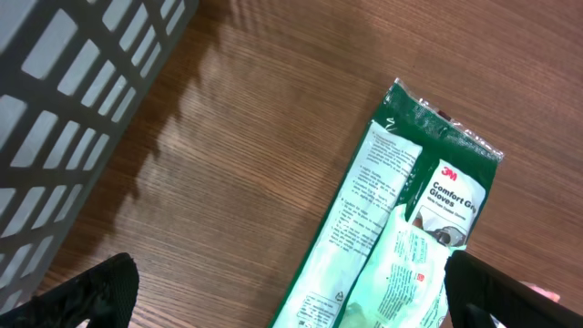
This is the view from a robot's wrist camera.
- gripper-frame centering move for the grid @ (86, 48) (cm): left 9.4 and up 6.1
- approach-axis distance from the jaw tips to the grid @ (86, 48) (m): 0.072
